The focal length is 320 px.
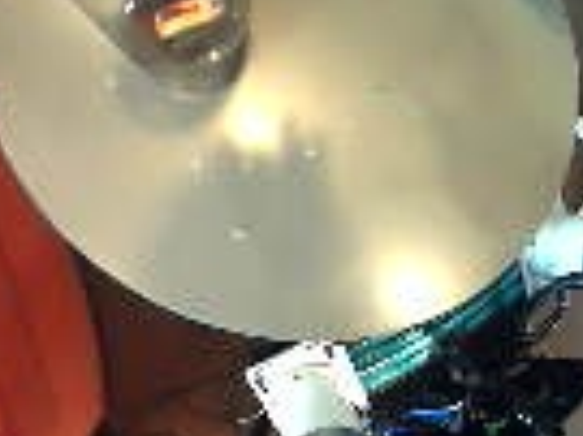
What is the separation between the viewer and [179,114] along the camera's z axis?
0.32 meters

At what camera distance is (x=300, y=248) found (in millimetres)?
362

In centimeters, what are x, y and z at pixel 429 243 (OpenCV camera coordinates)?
(16.2, 3.0, 38.7)

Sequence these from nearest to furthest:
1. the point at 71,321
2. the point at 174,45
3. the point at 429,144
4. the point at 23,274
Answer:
the point at 174,45 → the point at 429,144 → the point at 23,274 → the point at 71,321

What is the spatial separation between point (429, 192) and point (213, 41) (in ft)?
0.95

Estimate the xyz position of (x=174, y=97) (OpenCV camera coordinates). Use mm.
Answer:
(-116, -130, 312)

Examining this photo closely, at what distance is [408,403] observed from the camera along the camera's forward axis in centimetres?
49.4

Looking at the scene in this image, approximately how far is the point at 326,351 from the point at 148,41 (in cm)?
42.4

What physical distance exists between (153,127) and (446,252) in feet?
1.21

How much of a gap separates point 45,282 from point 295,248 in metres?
0.82

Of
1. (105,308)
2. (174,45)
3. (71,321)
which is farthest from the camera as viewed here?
(105,308)

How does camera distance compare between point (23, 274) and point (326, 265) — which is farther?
point (23, 274)

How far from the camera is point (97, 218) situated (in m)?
0.32

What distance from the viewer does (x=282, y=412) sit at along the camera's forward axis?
1.328ft

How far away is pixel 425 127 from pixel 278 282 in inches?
9.47

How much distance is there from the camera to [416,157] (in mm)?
373

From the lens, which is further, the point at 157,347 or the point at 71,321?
the point at 157,347

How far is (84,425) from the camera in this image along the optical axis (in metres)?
0.82

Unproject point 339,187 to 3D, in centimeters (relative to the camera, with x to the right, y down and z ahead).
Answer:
(5.2, -3.2, 36.2)

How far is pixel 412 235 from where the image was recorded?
382 millimetres

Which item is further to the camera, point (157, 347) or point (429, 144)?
point (157, 347)

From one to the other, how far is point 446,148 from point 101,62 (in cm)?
41.1

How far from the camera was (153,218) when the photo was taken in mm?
331
